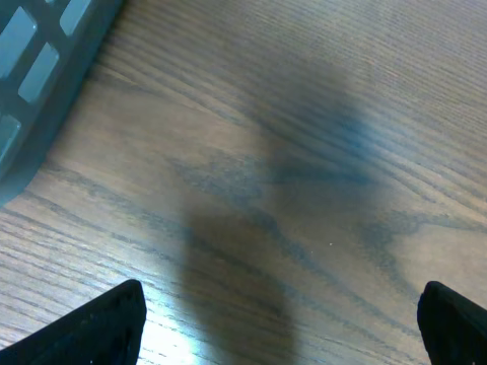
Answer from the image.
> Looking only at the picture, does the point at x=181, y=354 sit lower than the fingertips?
Yes.
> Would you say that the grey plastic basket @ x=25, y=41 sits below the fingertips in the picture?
No.
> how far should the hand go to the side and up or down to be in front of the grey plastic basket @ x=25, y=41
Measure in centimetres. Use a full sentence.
Getting the TCP in line with the grey plastic basket takes 10.1 centimeters left and 6.6 centimeters up.
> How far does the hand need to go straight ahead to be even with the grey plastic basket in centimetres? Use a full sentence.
The gripper's remaining advance to be level with the grey plastic basket is 7.2 centimeters.
